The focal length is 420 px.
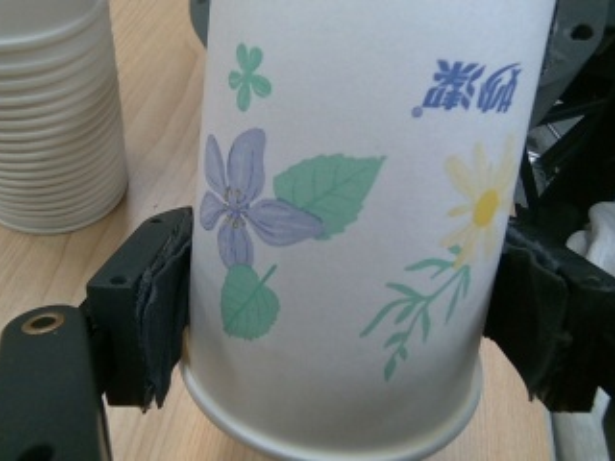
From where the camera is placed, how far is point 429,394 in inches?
3.11

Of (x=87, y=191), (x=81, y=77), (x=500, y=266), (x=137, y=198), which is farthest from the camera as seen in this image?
(x=137, y=198)

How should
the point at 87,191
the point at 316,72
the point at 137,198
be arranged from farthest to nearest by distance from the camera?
the point at 137,198
the point at 87,191
the point at 316,72

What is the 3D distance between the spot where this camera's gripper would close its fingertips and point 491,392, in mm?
153

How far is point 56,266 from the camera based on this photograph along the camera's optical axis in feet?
0.616

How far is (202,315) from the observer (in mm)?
81

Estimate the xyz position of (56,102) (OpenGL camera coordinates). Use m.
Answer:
(-0.088, 0.045, -0.141)

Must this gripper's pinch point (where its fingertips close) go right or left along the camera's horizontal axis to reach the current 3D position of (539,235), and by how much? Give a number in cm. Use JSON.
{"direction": "right", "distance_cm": 4.5}

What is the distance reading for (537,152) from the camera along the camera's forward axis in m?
1.485

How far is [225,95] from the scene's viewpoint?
66mm

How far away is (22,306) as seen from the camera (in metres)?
0.174

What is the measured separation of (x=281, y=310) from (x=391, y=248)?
21 mm

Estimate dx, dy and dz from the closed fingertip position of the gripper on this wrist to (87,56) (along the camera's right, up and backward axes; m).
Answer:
(-0.080, 0.068, -0.026)

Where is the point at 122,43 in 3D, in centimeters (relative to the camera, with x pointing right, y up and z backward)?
(-12.8, 12.9, -28.0)

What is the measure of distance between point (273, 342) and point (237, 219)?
0.022m

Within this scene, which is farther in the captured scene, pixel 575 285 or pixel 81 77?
pixel 81 77

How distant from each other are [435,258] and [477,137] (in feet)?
0.064

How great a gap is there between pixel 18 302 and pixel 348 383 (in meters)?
0.168

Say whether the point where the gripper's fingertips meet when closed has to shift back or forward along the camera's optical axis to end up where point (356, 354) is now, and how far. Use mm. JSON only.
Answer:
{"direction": "back", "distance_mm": 43}

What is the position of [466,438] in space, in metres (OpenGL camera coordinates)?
(0.074, -0.098, -0.198)

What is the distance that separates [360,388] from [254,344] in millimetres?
20

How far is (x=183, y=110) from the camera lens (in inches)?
10.29

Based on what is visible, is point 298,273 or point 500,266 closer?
point 298,273

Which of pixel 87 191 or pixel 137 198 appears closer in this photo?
pixel 87 191

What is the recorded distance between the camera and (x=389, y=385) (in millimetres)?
74

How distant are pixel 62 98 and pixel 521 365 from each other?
0.159 metres

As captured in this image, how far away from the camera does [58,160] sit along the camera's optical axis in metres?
0.161
